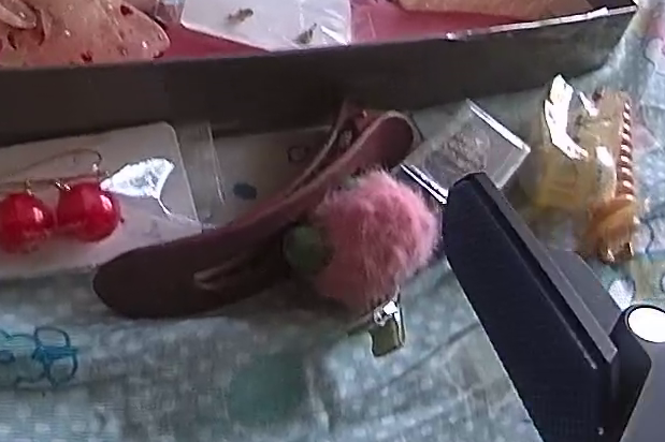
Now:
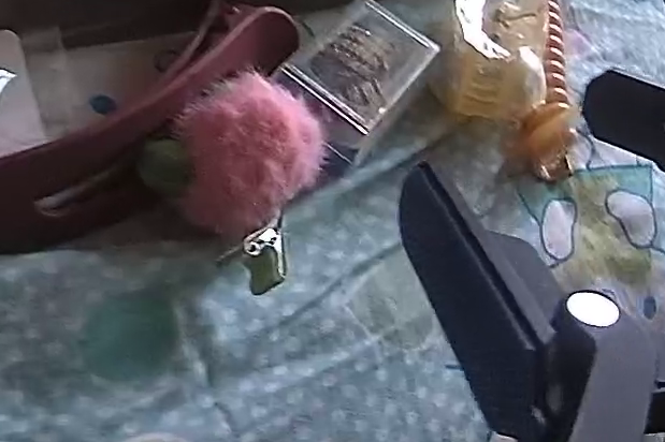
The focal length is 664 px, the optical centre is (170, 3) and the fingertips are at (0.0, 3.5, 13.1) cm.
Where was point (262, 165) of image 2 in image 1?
[390, 250]
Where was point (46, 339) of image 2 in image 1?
[198, 392]
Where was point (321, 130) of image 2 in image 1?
[435, 221]
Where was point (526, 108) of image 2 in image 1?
[599, 200]
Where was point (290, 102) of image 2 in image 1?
[412, 198]
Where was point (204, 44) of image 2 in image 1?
[337, 144]
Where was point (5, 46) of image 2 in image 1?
[165, 138]
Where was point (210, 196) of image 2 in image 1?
[344, 276]
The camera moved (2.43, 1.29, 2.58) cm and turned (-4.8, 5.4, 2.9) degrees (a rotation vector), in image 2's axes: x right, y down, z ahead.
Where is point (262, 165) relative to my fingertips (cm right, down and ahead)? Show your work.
In image 1: (390, 250)
Lens distortion: too large to triangulate
Depth by eye ≈ 13.9 cm
Right of the camera = (x - centre x) × depth / focal length = (262 - 170) × 13.9 / 664 = 1.9 cm
Down from the camera = (y - centre y) × depth / focal length = (165 - 3) × 13.9 / 664 = 3.4 cm
Offset = (right, down, depth) - fingertips = (1.9, 3.4, 13.9) - (0.0, 3.5, 13.1) = (1.9, -0.1, 0.8) cm
Would closing now pinch that exact spot? maybe
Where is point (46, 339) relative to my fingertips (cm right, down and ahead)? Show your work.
In image 1: (198, 392)
Lens distortion: too large to triangulate
Depth by eye ≈ 12.7 cm
Right of the camera ≈ -2.6 cm
Down from the camera ≈ 7.2 cm
Offset = (right, down, depth) - fingertips = (-2.6, 7.2, 12.7) - (0.0, 3.5, 13.1) = (-2.6, 3.7, -0.4) cm
Would closing now pinch that exact spot? no
